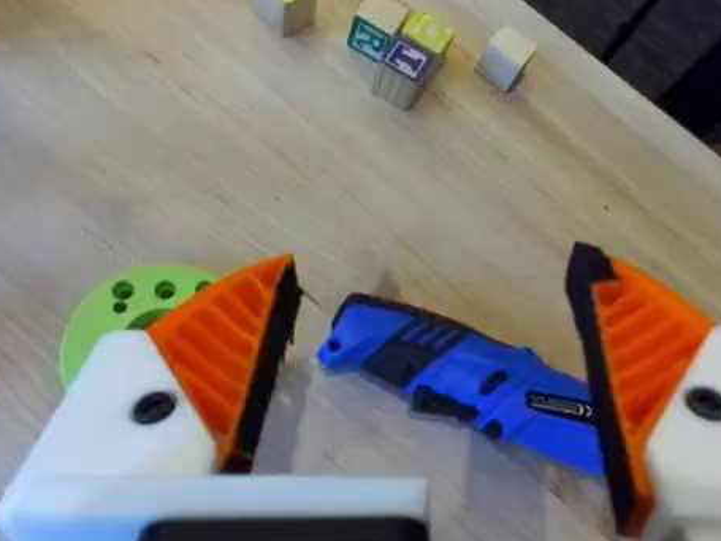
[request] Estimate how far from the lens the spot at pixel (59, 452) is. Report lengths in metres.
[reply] 0.112
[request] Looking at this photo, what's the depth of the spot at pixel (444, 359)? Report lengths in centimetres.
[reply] 29.1
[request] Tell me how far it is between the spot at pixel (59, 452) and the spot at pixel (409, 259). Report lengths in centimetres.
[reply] 25.9
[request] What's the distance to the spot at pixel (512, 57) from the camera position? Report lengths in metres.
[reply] 0.401
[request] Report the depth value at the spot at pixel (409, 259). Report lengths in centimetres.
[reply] 35.3
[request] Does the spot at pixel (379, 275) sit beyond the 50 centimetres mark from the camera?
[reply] No.
